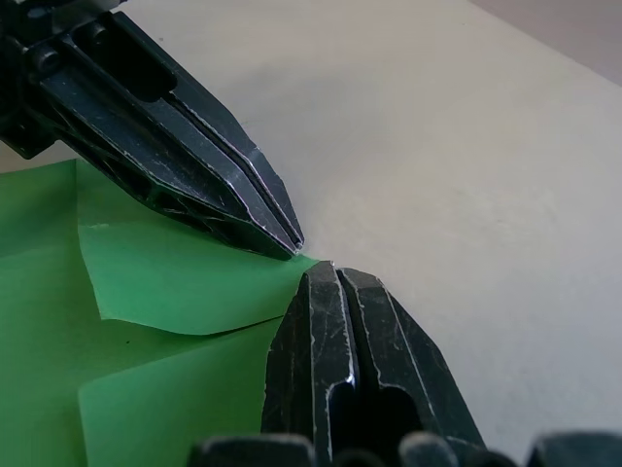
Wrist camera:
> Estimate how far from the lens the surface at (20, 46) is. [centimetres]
I'd say 8.1 cm.
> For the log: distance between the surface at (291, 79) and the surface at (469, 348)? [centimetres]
About 11.1 cm apart.
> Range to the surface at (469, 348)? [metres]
0.090 m, roughly.
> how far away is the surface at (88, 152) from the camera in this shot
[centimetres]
Roughly 9.5 cm.
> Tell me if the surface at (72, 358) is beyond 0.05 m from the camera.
yes
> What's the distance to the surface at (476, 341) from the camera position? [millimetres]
Looks like 91 mm.
